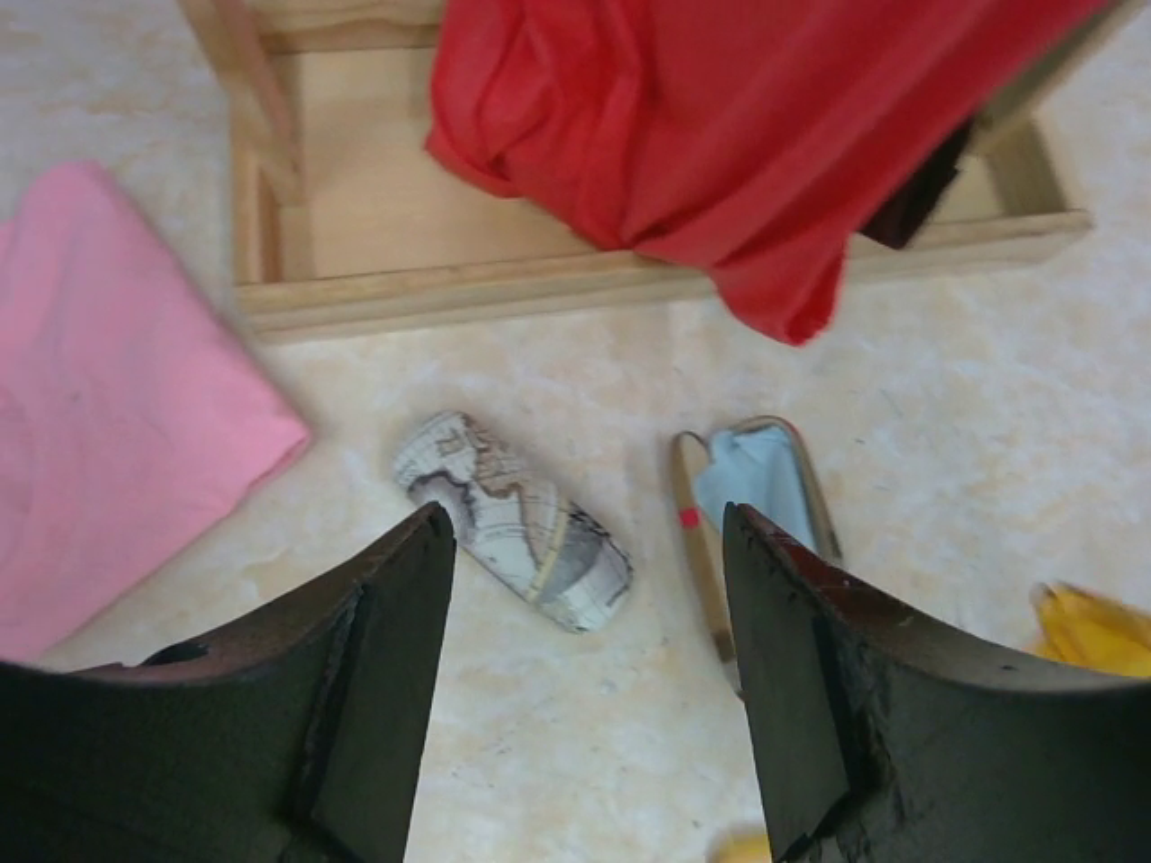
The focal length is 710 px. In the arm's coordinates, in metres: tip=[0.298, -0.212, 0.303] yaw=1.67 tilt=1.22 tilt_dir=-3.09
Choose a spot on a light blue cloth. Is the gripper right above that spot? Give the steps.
Light blue cloth: at (752, 468)
Where the gripper would land: (528, 625)
Gap right in the image ≈ 0.134 m
Gap up in the image ≈ 0.094 m
Image right, in the arm's axes = (cos(yaw), sin(yaw)) = (cos(1.67), sin(1.67)) = (-0.099, 0.995)
Image up, in the arm's axes = (-sin(yaw), cos(yaw)) = (-0.995, -0.099)
Move = gap right · image right + gap up · image up = 0.134 · (-0.099, 0.995) + 0.094 · (-0.995, -0.099) = (-0.107, 0.124) m
Goal = tip + move = (0.298, -0.212) + (-0.107, 0.124) = (0.191, -0.088) m
Distance to move = √((-0.107)² + 0.124²) = 0.164 m
Lined up (within 0.02 m)? 0.164 ≥ 0.02, so no
